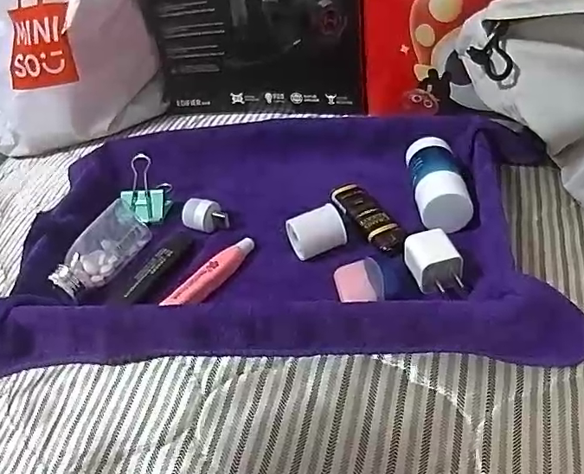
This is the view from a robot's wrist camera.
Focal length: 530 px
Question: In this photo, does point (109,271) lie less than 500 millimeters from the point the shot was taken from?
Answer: Yes.

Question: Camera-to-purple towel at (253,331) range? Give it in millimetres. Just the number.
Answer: 291

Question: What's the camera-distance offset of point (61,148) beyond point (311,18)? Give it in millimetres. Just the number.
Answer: 122

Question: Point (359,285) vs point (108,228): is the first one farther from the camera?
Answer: No.

